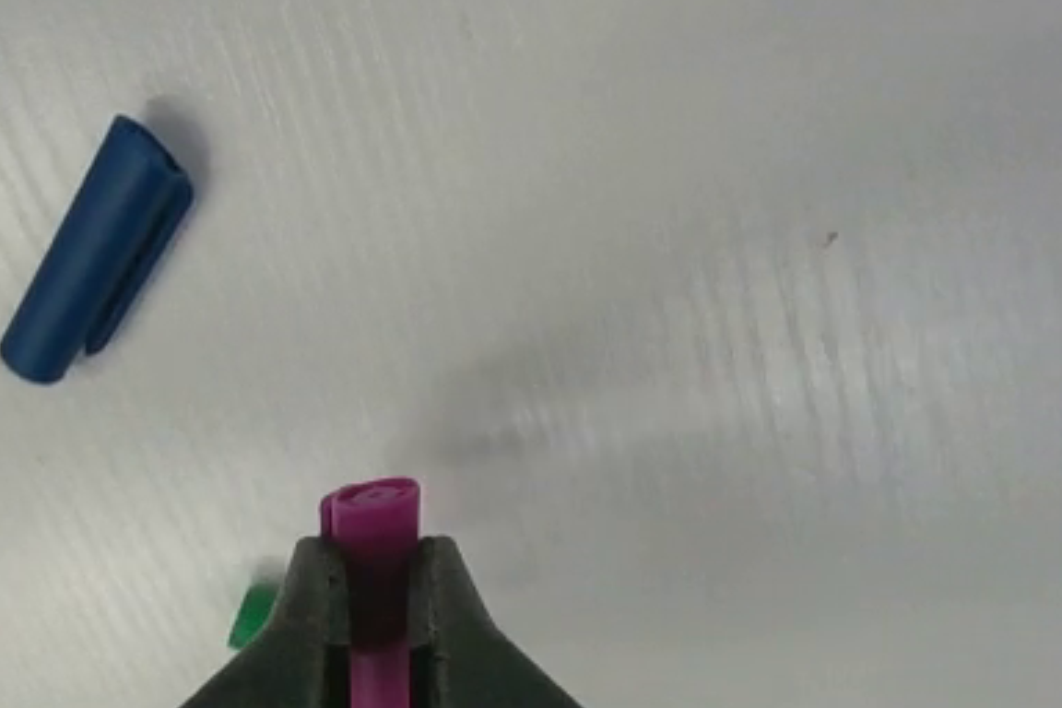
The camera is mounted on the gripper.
[request] If the blue cap at (136, 194) started tipping sideways toward the purple cap at (369, 521), which side of the blue cap at (136, 194), right or left as the camera sees it, would need a brace?
[reply] right
[request] Would turning the camera left swing it toward or away from the blue cap at (136, 194)?
[reply] toward
[request] With a dark bar growing down from the image's top, would the blue cap at (136, 194) stay uncovered longer than the purple cap at (369, 521)?
[reply] no
